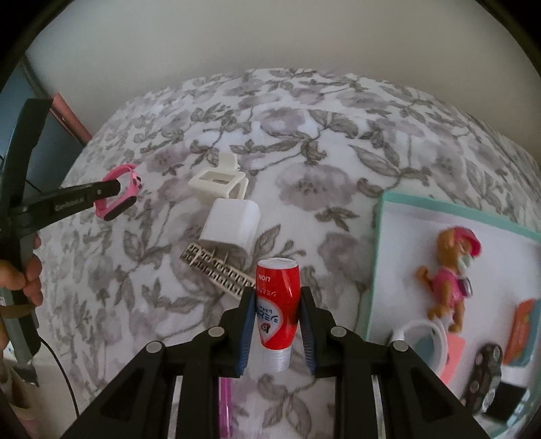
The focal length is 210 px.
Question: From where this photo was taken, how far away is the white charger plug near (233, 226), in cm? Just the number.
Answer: 16.1

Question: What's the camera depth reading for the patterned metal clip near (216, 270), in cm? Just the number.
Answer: 16.4

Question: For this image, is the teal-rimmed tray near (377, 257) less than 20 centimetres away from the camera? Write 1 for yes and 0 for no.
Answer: 1

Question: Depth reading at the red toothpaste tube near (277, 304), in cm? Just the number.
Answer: 9.8

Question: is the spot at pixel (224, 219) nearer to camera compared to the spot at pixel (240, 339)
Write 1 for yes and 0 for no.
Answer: 0

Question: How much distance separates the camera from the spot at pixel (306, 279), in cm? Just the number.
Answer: 16.2

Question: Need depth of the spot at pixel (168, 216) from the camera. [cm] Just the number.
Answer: 21.5

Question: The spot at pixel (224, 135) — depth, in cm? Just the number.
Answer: 23.8

